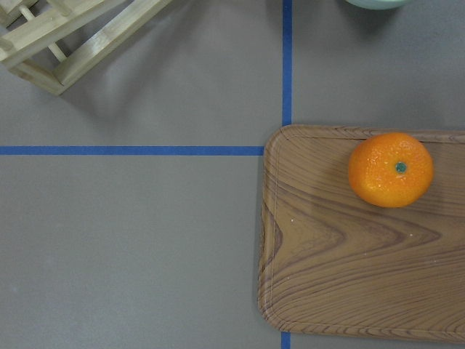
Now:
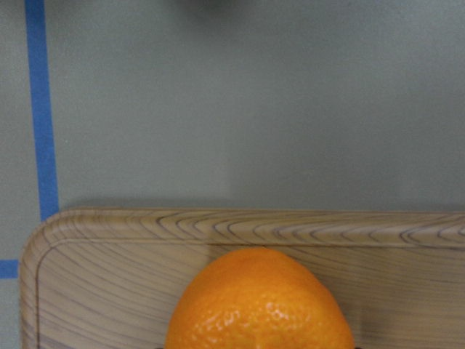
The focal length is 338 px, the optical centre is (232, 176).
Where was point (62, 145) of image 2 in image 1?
[295, 91]
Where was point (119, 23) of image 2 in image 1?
[326, 37]
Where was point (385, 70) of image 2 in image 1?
[449, 65]
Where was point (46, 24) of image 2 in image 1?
[292, 36]
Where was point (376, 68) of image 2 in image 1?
[445, 64]
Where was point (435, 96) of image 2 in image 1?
out of view
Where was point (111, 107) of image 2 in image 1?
[320, 75]
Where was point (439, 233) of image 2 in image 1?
out of view
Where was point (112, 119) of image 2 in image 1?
[320, 81]
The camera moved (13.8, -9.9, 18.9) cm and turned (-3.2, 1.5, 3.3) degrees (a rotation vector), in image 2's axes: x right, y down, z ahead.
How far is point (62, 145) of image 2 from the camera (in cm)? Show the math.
In image 1: (295, 91)
Lens distortion: small
With the camera's turn undone = (295, 91) rotated by (3.2, -1.5, -3.3) degrees = (281, 68)
Disparity in x = 281 - 62 = 219 px
Pixels from centre = 281 - 232 = 49 px
Depth = (focal length × move right - pixels from centre × move ahead) / disparity = (338 × 13.8 - 49 × 18.9) / 219 = (4664.4 - 926.1) / 219 = 3738.3 / 219 = 17.1 cm
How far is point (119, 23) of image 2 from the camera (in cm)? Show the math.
In image 1: (326, 37)
Lens distortion: small
With the camera's turn undone = (326, 37) rotated by (3.2, -1.5, -3.3) degrees = (310, 10)
Disparity in x = 310 - 119 = 191 px
Pixels from centre = 310 - 232 = 78 px
Depth = (focal length × move right - pixels from centre × move ahead) / disparity = (338 × 13.8 - 78 × 18.9) / 191 = (4664.4 - 1474.2) / 191 = 3190.2 / 191 = 16.7 cm
